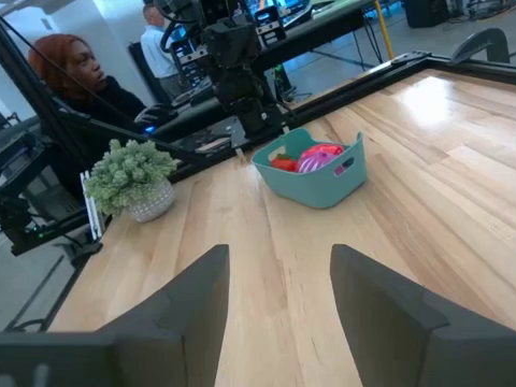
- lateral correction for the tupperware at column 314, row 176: 60 mm right
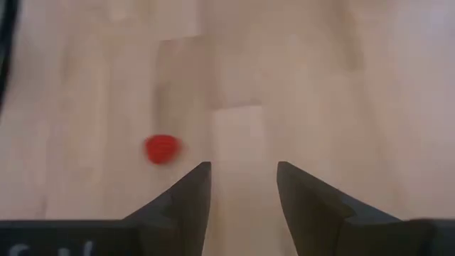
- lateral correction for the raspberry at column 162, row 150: 59 mm left
